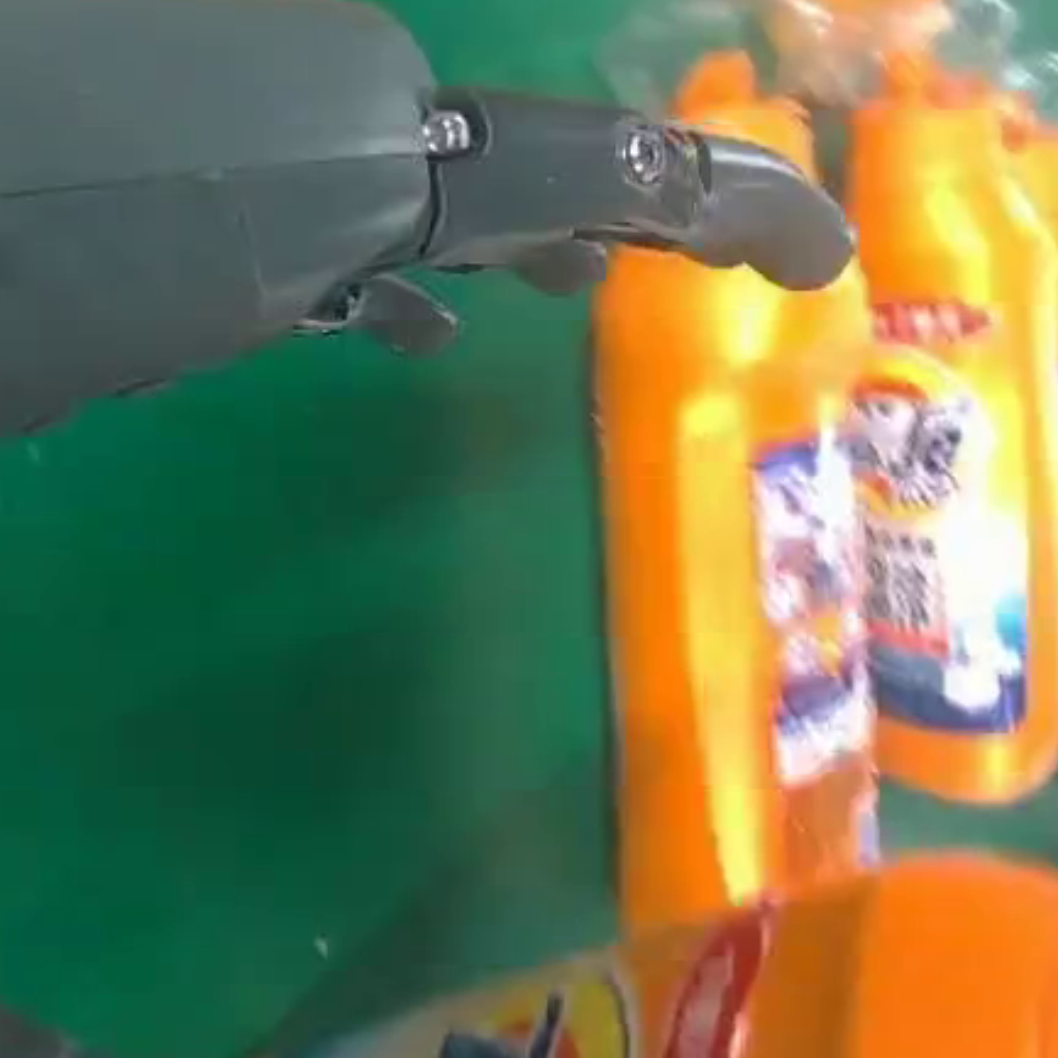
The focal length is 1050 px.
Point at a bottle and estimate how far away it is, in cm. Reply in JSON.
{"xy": [1049, 79], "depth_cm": 42.3}
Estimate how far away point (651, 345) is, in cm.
29.4
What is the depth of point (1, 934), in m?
0.215
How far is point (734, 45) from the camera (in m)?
0.329
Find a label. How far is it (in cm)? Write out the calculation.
Location: (946, 565)
Edge pixels: (920, 307), (958, 730)
Apparent span = √((958 − 920)² + (730 − 307)²) = 425 px
Real span ≈ 16.0 cm
Distance = focal length × real span ÷ apparent span = 1050 × 16.0 ÷ 425 = 39.5 cm
